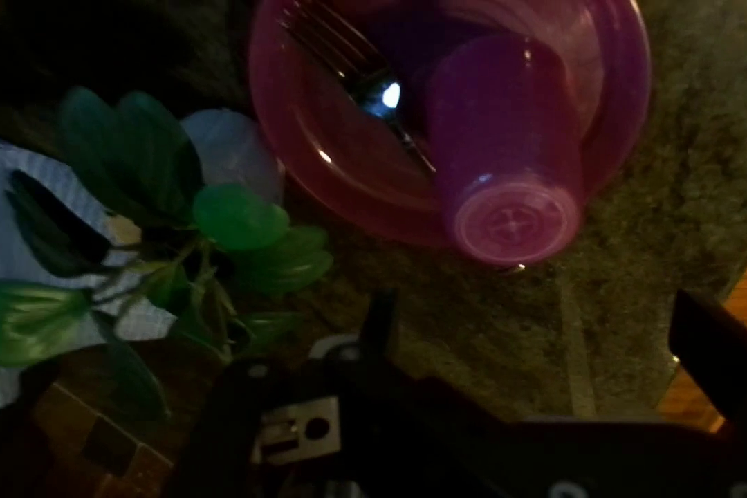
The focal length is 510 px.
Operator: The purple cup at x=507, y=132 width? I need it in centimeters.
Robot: 6.1 centimeters.
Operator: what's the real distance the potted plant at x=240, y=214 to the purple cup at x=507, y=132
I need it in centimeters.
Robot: 10.6 centimeters.
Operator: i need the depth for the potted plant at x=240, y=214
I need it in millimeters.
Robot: 191 millimeters.
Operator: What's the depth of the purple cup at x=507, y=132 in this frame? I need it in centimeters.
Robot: 19.4 centimeters.
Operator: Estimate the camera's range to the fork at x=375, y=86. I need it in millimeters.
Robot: 241 millimeters.
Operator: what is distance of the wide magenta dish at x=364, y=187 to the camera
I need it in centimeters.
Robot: 29.5 centimeters.
